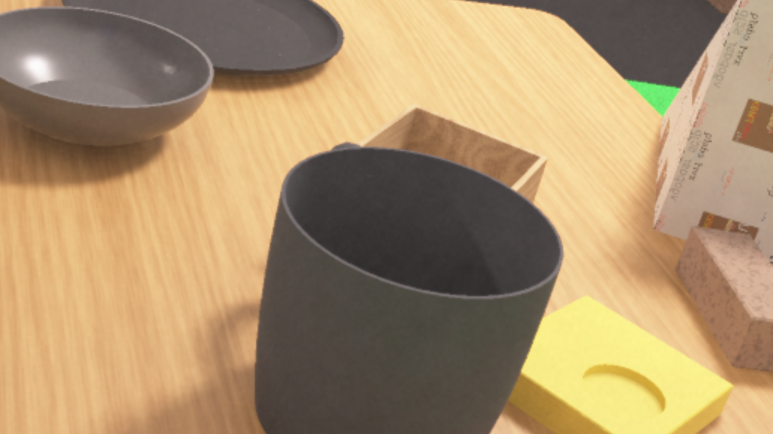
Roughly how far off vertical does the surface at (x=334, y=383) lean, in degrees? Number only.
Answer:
4
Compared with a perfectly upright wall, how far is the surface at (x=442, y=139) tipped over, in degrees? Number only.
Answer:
0
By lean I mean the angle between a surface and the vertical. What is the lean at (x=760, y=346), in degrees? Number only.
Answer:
0
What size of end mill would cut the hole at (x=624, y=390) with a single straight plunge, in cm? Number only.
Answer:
2.7
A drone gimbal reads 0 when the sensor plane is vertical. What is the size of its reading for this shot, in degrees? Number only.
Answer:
28
